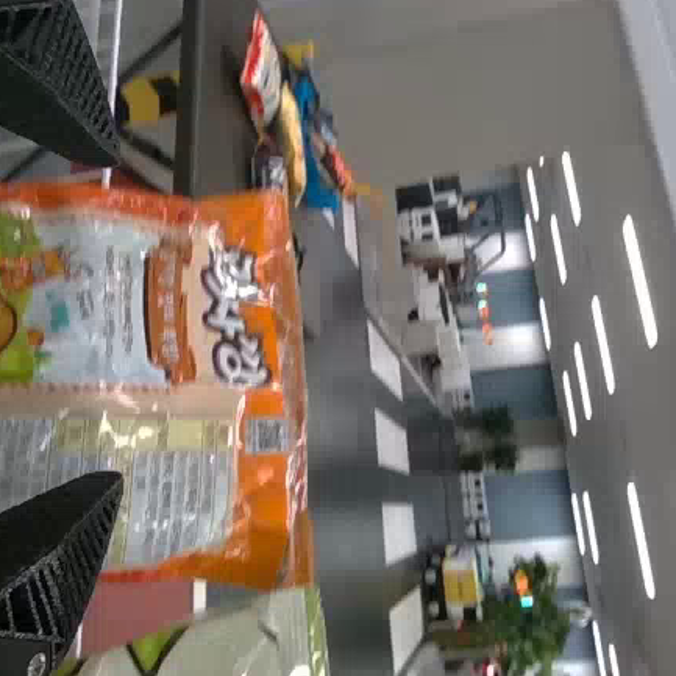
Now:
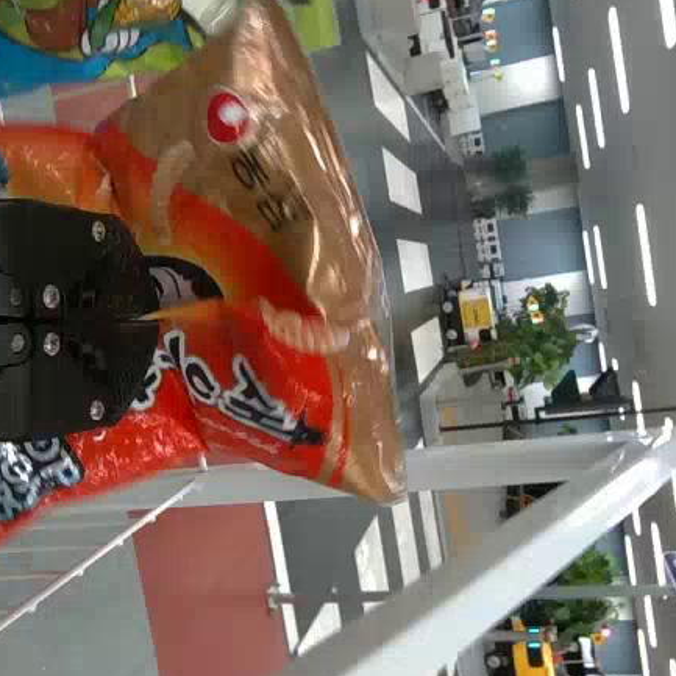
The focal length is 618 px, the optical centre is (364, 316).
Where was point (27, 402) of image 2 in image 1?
out of view
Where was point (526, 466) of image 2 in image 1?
out of view
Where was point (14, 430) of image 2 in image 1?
out of view
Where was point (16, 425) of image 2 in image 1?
out of view
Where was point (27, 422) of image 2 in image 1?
out of view
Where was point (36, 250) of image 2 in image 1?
out of view
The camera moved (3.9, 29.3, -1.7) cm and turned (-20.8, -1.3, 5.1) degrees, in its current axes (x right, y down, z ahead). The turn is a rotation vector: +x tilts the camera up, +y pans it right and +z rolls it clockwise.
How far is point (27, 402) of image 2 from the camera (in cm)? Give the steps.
In image 1: out of view, so can't triangulate
Estimated depth ≈ 12.1 cm
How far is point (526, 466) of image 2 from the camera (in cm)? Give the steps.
In image 1: out of view, so can't triangulate
Estimated depth ≈ 27.0 cm
